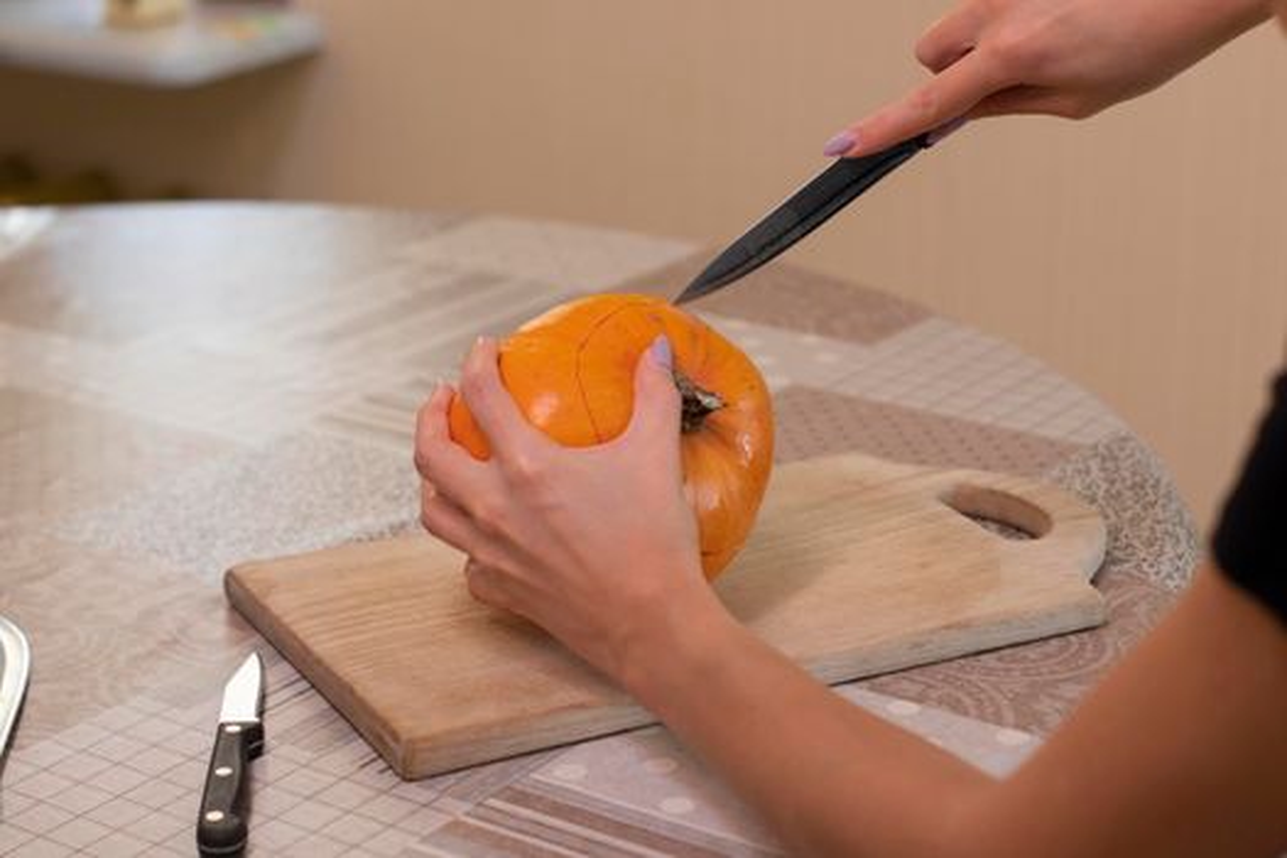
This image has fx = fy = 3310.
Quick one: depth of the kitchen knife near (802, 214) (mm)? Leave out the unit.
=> 1726
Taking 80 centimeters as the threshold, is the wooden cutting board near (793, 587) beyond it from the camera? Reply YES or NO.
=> YES.
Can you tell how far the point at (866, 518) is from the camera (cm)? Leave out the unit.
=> 174.9
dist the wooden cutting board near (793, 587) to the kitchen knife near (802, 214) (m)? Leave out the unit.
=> 0.201
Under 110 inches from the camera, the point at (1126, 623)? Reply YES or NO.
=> YES.
